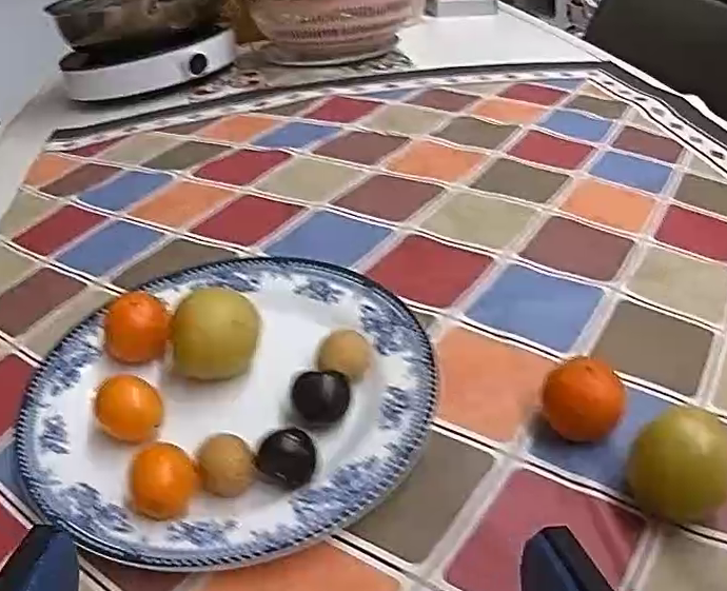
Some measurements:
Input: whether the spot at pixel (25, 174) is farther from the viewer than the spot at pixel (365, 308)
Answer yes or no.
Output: yes
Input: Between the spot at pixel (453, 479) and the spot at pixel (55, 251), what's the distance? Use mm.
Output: around 365 mm
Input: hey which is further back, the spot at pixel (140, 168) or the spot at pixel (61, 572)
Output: the spot at pixel (140, 168)
